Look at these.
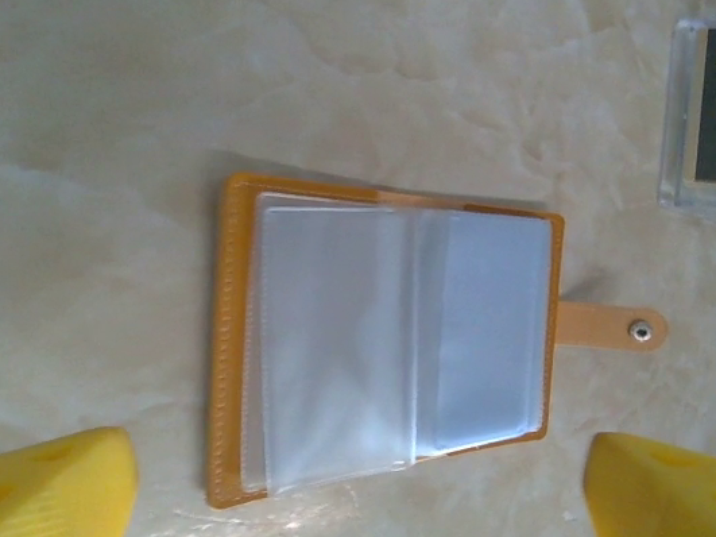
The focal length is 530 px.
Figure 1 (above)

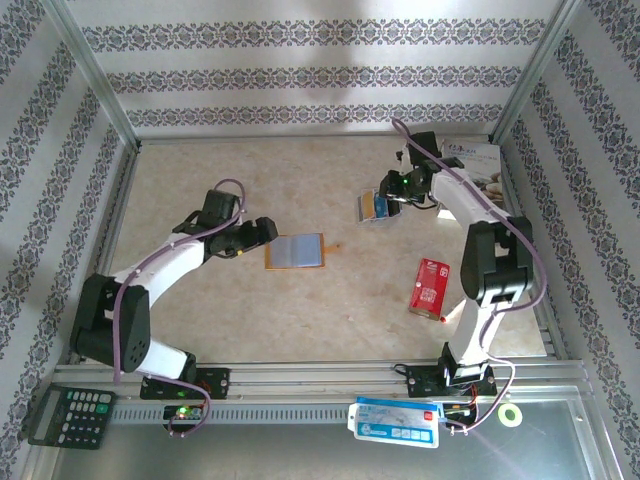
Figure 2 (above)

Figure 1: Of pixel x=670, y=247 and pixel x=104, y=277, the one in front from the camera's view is pixel x=104, y=277.
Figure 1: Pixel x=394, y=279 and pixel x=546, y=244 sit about 8.4 centimetres from each other.
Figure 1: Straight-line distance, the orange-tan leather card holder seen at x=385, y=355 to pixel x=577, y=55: 17.6 centimetres.
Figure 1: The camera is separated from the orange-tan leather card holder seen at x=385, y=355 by 19.1 centimetres.
